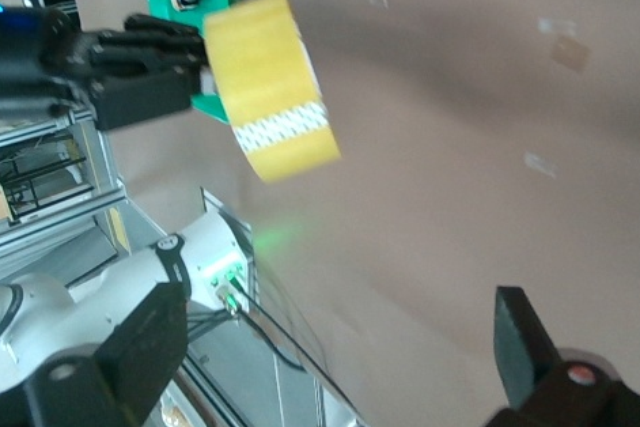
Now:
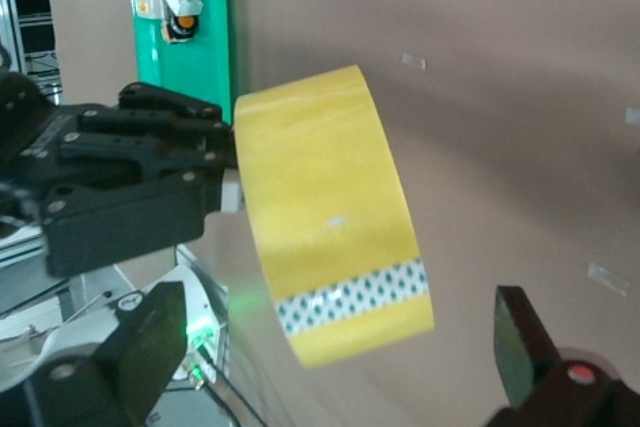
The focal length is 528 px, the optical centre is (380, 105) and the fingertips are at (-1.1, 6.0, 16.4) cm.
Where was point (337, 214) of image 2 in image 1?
[269, 79]
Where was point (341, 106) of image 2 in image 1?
[271, 15]
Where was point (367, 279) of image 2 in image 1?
[286, 114]
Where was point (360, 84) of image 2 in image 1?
[283, 1]
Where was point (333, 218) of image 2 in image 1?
[267, 81]
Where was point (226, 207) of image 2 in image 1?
[205, 90]
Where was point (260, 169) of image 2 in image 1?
[221, 56]
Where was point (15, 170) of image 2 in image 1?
[65, 69]
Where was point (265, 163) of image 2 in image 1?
[224, 53]
